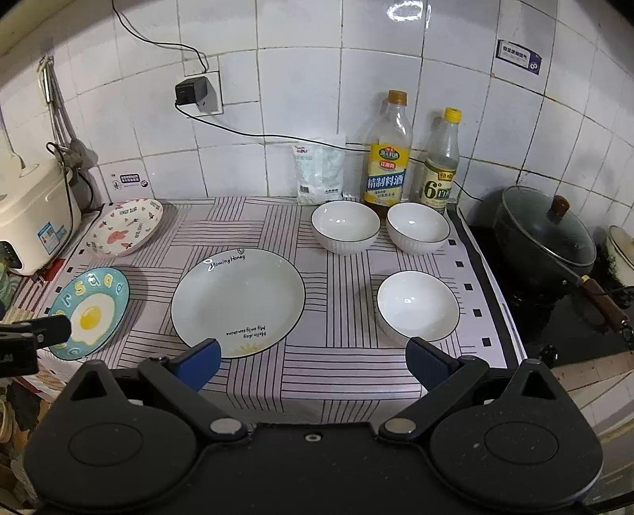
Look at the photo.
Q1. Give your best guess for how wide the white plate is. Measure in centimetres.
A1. 21.2 centimeters

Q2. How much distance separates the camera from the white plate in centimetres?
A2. 47.0 centimeters

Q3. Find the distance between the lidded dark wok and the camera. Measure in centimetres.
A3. 54.0 centimeters

